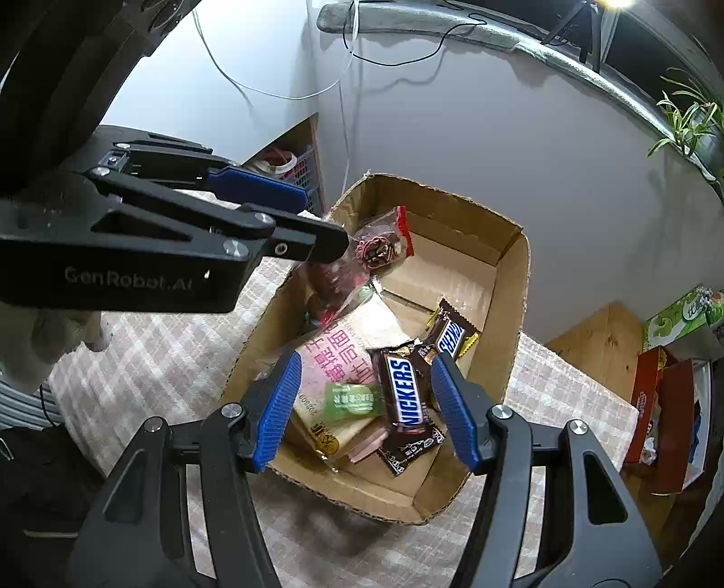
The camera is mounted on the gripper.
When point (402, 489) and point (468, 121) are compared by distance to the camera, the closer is point (402, 489).
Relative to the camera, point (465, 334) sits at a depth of 215 mm.
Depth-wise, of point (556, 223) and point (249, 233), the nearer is point (249, 233).
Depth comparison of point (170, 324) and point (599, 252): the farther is point (599, 252).
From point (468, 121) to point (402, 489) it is 604 mm.
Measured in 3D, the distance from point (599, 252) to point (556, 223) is 136 mm.
